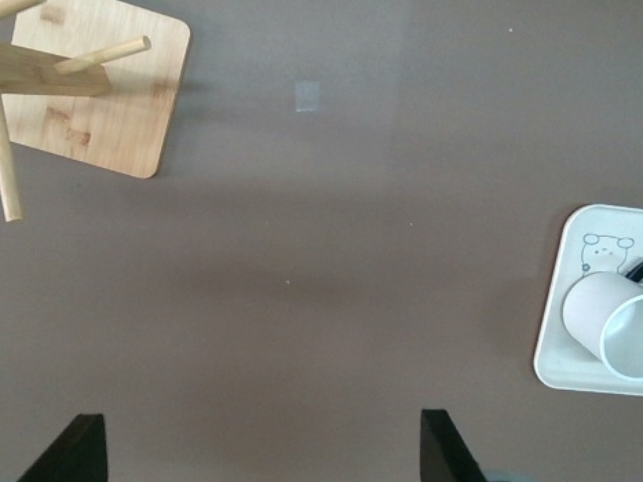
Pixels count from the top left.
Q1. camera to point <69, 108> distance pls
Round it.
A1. 51 cm, roughly.

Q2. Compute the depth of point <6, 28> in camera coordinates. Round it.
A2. Roughly 50 cm from the viewpoint.

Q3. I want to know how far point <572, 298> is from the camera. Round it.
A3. Roughly 60 cm from the viewpoint.

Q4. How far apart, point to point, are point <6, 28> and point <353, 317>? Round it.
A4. 46 cm or so.

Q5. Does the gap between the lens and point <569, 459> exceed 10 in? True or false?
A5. True.

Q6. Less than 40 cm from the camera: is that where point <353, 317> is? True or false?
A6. False.

